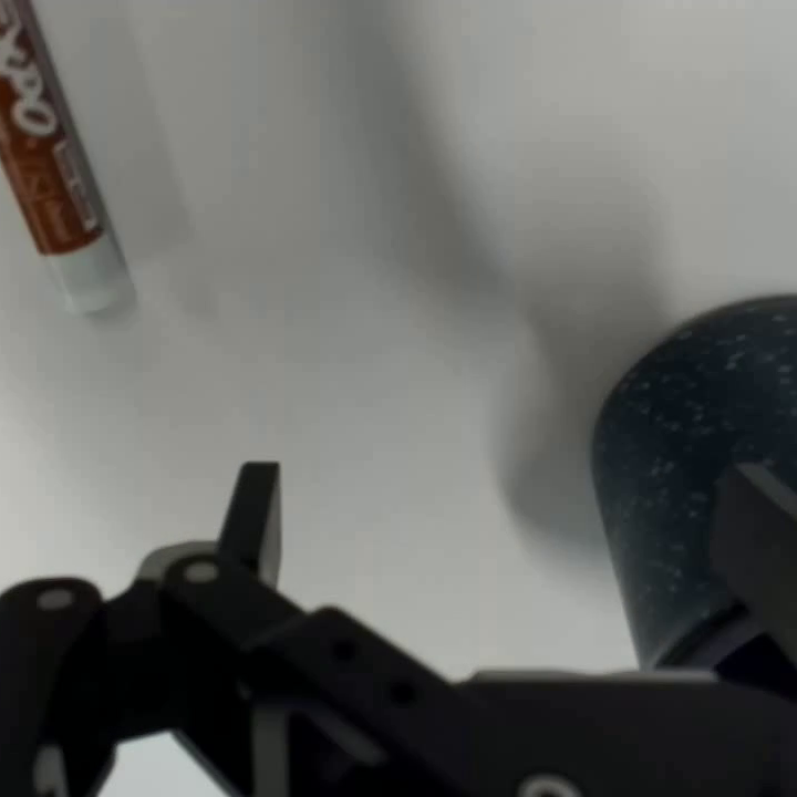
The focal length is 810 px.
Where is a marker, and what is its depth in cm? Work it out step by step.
Position in the image: (33, 145)
Edge pixels: (0, 164), (77, 131)
Span in the image = √((77 - 0)² + (164 - 131)²) = 84 px
Physical span ≈ 2.0 cm
Depth = focal length · physical span / span in the image = 810 · 2.0 / 84 = 19.3 cm
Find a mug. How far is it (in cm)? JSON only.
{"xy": [790, 410], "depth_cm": 18.4}
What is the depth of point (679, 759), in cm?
8.4
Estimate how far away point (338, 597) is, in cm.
30.4
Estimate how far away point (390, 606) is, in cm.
30.6
